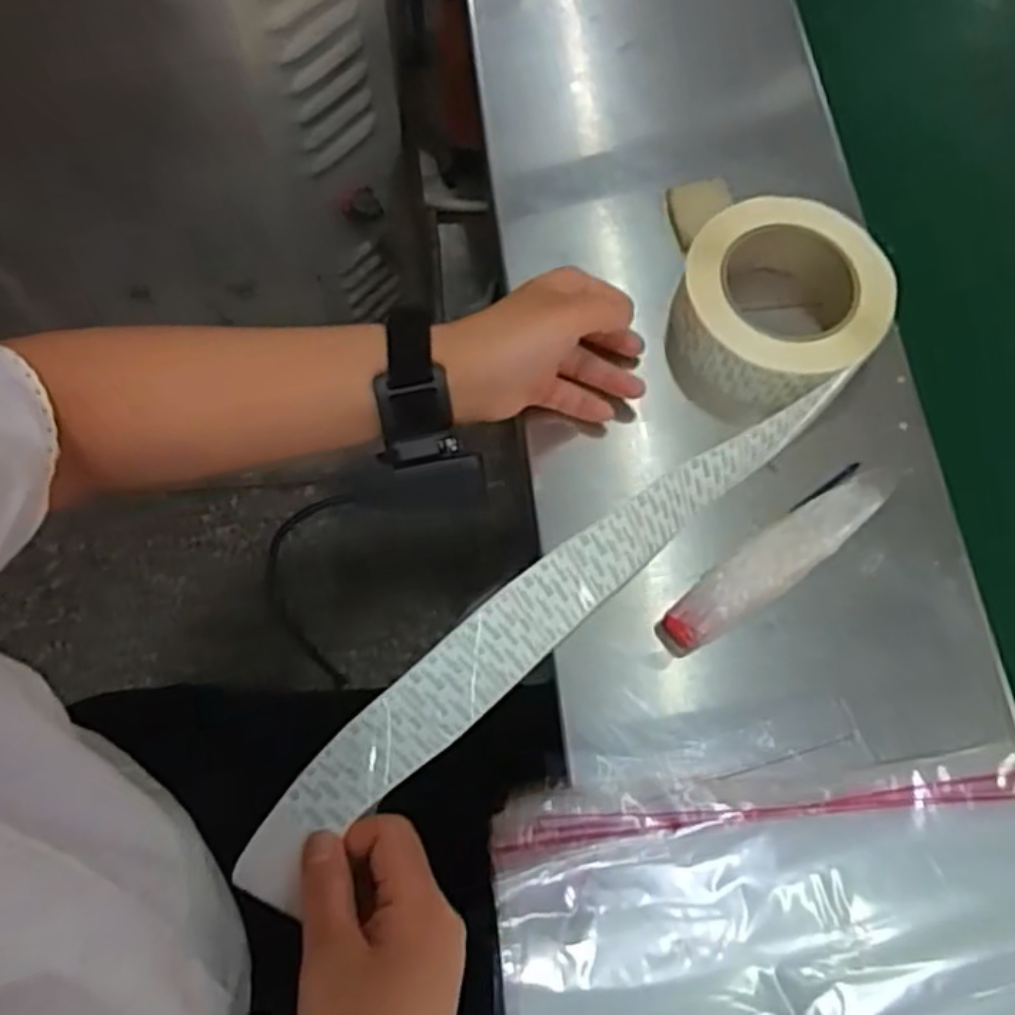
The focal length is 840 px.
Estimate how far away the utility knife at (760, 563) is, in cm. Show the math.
Edge pixels: (662, 644), (890, 473)
True size across the view ≈ 15.8 cm
Size in the image = √((890 − 662)² + (644 − 473)²) = 285 px
Distance from the camera = focal length × true size / size in the image = 840 × 15.8 / 285 = 46.6 cm
